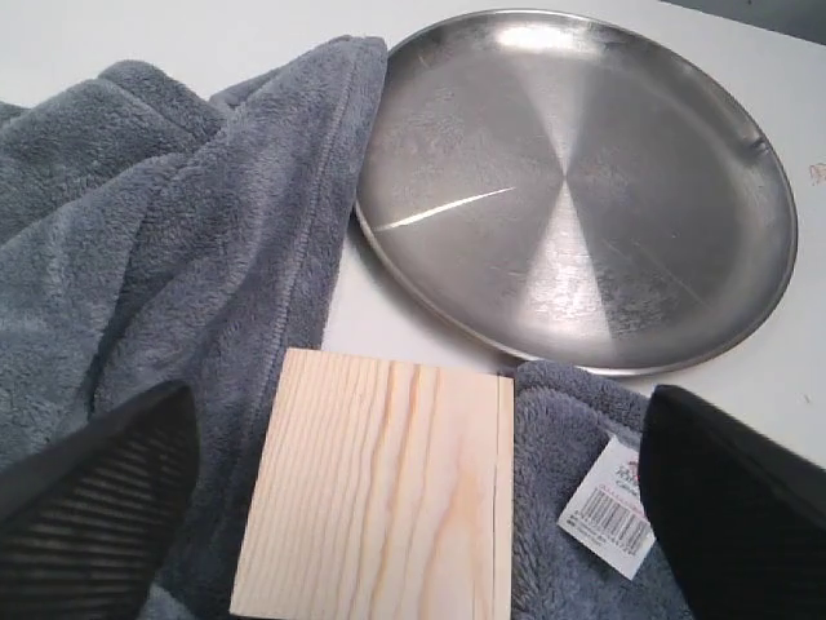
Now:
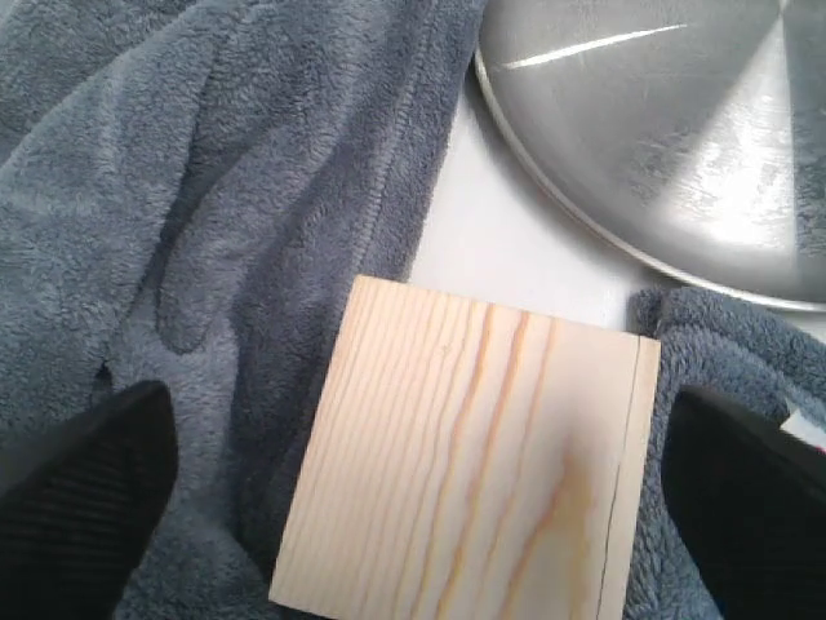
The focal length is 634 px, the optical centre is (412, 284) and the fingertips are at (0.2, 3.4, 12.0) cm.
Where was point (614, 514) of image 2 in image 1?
[496, 504]
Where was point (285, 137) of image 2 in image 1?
[208, 265]
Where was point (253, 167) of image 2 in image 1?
[180, 289]
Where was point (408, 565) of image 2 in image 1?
[346, 564]
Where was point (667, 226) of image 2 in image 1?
[512, 324]
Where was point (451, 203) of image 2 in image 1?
[344, 315]
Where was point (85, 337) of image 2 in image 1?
[32, 433]
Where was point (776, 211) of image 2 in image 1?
[582, 309]
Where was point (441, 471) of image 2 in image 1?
[366, 487]
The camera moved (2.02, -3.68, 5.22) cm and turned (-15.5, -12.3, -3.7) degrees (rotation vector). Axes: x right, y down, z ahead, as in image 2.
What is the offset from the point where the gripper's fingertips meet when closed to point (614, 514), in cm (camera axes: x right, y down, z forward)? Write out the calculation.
In image 1: (496, 504)
Lens distortion: small
Without the rotation = (496, 504) rotated by (15.5, 12.3, 3.7) degrees = (623, 339)
Parallax in y = 339 − 514 = -175 px
Pixels from centre = 339 − 284 = 55 px
Depth = (focal length × move down − pixels from centre × move ahead) / parallax = (634 × (-3.68) − 55 × 5.22) / (-175) = (-2333.12 − 287.1) / (-175) = -2620.22 / (-175) = 15.0 cm
Right of the camera = (x − centre x) × depth / focal length = (614 − 412) × 15.0 / 634 = 4.8 cm
Down from the camera = (y − centre y) × depth / focal length = (514 − 284) × 15.0 / 634 = 5.4 cm
Offset = (right, down, depth) − fingertips = (4.8, 5.4, 15.0) − (0.2, 3.4, 12.0) = (4.6, 2.0, 3.0) cm
Would the fingertips close on that exact spot? no
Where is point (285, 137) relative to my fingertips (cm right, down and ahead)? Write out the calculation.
In image 1: (208, 265)
Lens distortion: small
Without the rotation = (208, 265) rotated by (15.5, 12.3, 3.7) degrees = (352, 83)
Parallax in x = 352 − 285 = 67 px
Pixels from centre = 352 − 412 = -60 px
Depth = (focal length × move right − pixels from centre × move ahead) / parallax = (634 × 2.02 − (-60) × 5.22) / 67 = (1280.68 − (-313.2)) / 67 = 1593.88 / 67 = 23.8 cm
Right of the camera = (x − centre x) × depth / focal length = (285 − 412) × 23.8 / 634 = -4.8 cm
Down from the camera = (y − centre y) × depth / focal length = (137 − 284) × 23.8 / 634 = -5.5 cm
Offset = (right, down, depth) − fingertips = (-4.8, -5.5, 23.8) − (0.2, 3.4, 12.0) = (-5.0, -8.9, 11.8) cm
Would the fingertips close on that exact spot? no
